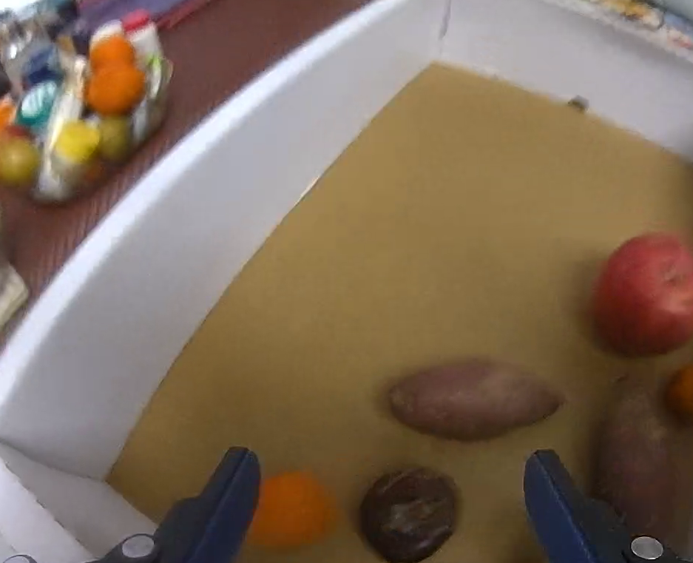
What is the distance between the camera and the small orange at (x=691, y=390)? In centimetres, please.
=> 18.9
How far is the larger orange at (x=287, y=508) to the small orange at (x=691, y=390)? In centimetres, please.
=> 21.5
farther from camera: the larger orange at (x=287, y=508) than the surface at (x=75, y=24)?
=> nope
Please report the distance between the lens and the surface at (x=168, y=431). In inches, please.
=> 8.3
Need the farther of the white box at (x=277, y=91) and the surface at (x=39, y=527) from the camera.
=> white box at (x=277, y=91)
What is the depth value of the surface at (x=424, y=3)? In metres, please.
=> 0.326
